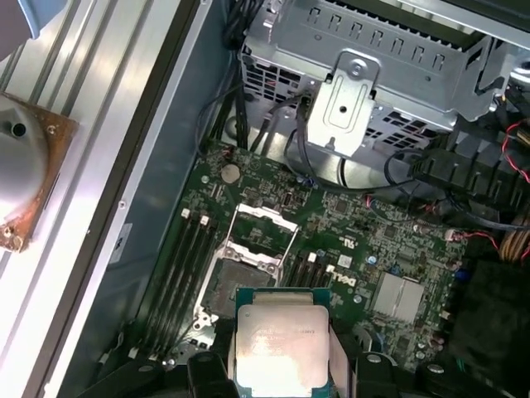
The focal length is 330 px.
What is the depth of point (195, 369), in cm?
9.9
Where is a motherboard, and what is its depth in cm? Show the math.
Location: (387, 267)
Opposite edges: (165, 240), (436, 335)
Size in pixels = sqrt((436 - 165)^2 + (335 - 240)^2) = 287 px
Actual size ≈ 30.3 cm
Distance = focal length * actual size / size in pixels = 330 * 30.3 / 287 = 34.8 cm
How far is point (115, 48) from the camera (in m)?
0.379
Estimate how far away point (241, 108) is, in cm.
36.1
